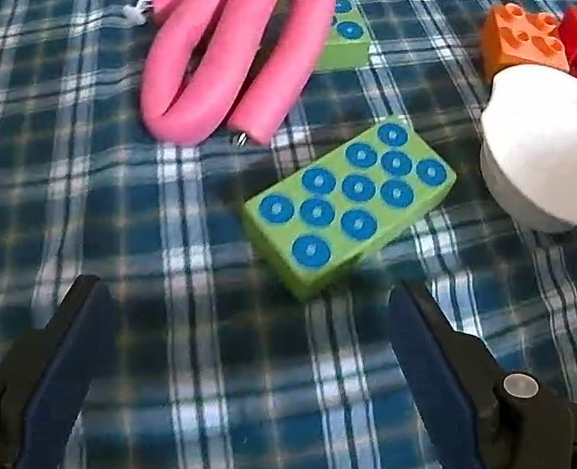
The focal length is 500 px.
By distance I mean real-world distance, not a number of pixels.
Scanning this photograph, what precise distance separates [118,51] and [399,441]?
167 mm

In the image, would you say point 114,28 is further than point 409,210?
Yes

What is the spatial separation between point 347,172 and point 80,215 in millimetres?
83

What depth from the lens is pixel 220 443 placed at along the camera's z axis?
122 millimetres

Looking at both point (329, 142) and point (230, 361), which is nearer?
point (230, 361)

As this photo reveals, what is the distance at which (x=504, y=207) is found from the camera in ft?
0.516

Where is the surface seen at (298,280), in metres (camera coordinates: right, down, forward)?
(0.003, 0.012, 0.132)

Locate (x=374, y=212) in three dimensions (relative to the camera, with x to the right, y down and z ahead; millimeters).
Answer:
(24, -6, 139)

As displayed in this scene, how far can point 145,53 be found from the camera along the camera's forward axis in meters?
0.178

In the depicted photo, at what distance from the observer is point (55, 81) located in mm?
170

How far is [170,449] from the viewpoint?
120mm

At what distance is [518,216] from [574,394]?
6.2 cm

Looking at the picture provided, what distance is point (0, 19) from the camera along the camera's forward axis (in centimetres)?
18.4

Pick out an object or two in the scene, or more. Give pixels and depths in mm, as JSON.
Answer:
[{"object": "orange brick", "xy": [522, 36], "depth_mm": 172}]

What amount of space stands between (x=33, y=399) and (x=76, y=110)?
0.402 feet

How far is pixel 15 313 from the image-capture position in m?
0.130

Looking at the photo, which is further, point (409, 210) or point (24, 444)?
point (409, 210)

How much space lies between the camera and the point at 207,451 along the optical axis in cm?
12.0
